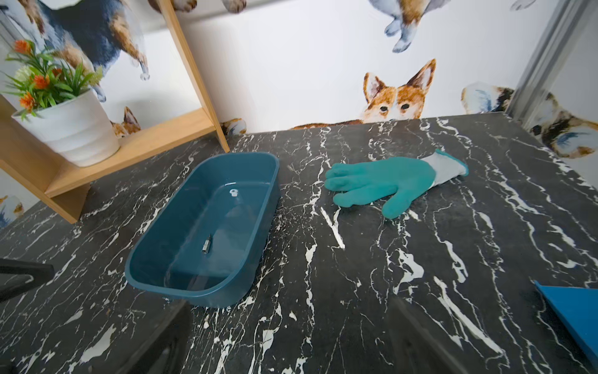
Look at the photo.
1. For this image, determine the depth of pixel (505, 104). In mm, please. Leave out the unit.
471
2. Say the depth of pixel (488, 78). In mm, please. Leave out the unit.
449
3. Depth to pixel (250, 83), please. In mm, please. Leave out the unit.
549
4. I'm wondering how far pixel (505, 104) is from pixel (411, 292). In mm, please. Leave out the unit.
508
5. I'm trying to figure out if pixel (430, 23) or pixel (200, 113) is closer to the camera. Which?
pixel (430, 23)
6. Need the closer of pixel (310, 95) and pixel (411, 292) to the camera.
pixel (411, 292)
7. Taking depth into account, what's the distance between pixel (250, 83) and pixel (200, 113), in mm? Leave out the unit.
158
